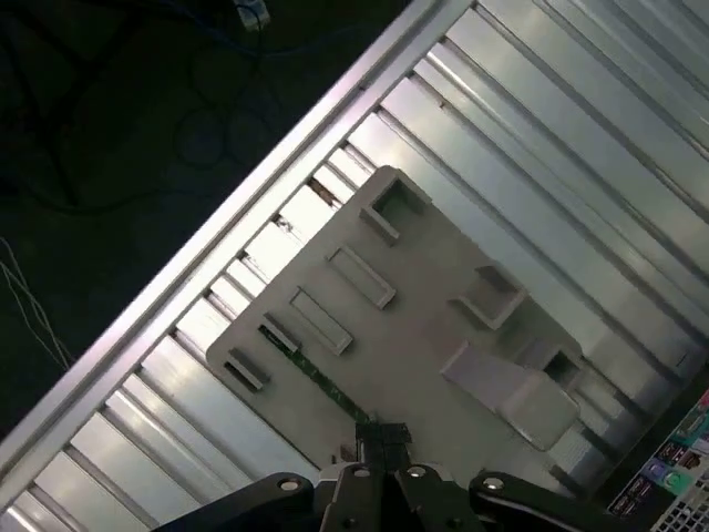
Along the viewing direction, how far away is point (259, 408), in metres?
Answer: Approximately 0.335 metres.
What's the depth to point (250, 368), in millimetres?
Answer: 319 millimetres from the camera.
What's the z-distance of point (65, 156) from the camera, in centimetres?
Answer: It's about 115.2 centimetres away.
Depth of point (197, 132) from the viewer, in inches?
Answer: Looks like 45.8 inches.
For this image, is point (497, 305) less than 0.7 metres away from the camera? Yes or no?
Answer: Yes.
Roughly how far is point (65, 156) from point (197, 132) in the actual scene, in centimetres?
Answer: I get 35.5 centimetres.
